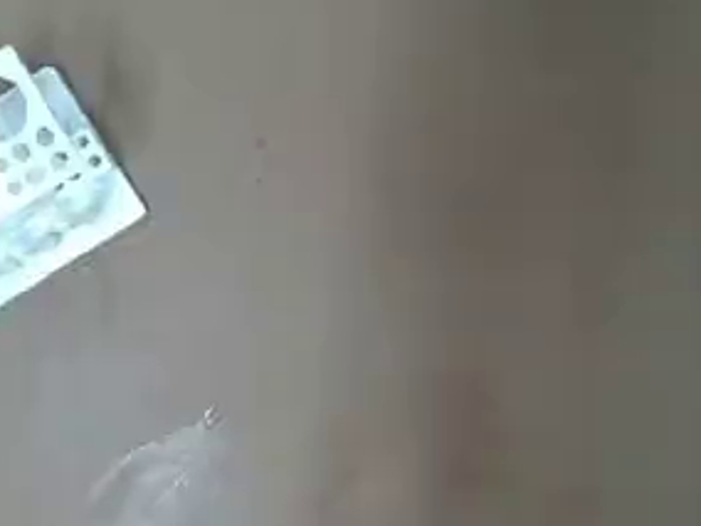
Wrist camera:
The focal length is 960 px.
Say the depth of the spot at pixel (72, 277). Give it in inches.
22.3in
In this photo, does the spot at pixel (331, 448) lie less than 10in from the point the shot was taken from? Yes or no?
No
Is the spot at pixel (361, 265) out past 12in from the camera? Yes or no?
Yes
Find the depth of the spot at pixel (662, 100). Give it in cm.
57.7cm
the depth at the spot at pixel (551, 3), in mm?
568mm
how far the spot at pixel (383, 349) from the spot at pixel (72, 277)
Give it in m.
0.191m
